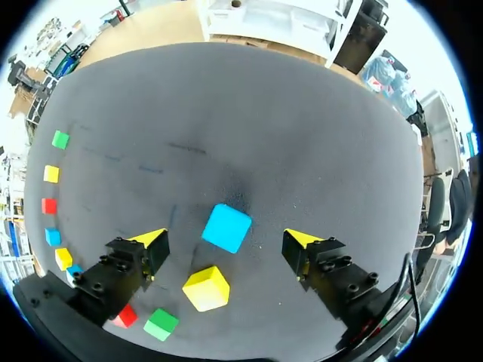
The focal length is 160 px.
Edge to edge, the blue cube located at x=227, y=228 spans 3 centimeters.
